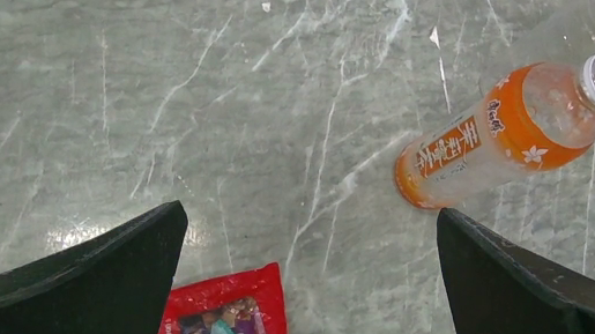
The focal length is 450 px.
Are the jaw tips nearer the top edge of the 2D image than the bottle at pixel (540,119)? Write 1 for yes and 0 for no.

0

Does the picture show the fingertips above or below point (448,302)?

above

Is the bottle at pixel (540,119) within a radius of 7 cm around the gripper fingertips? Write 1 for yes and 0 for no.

0

